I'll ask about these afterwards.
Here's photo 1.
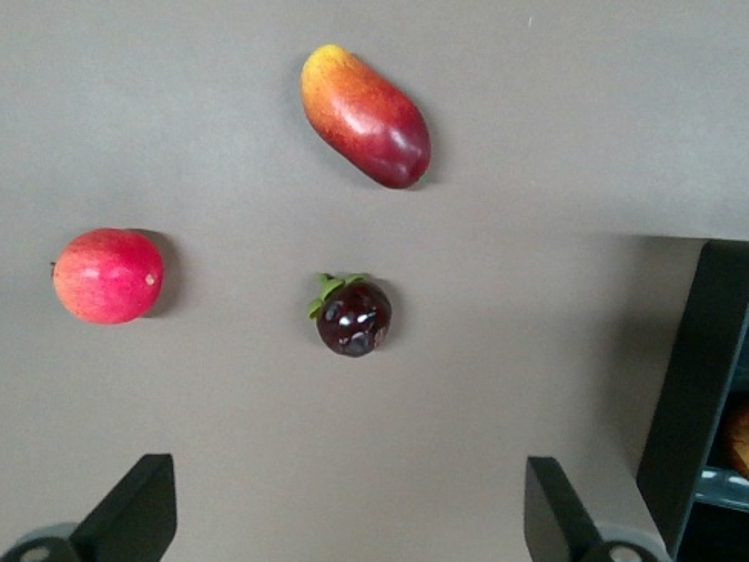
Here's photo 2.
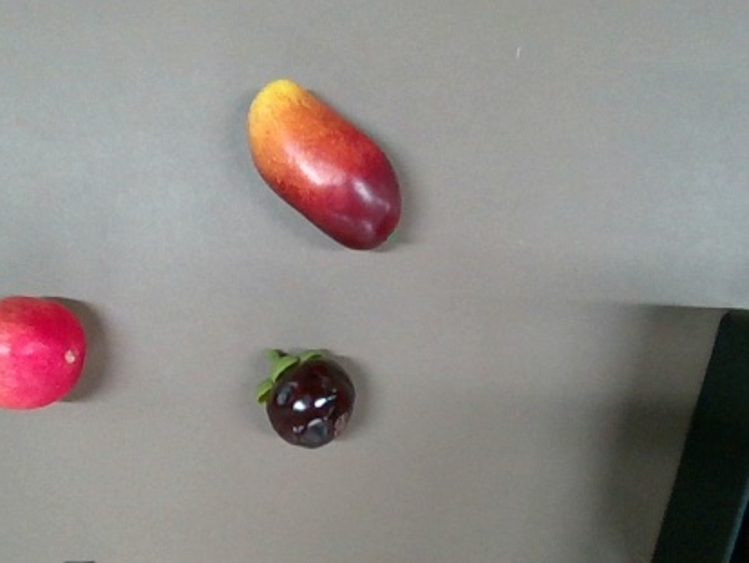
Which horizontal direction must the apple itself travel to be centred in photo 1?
Right.
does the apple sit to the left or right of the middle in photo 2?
Left.
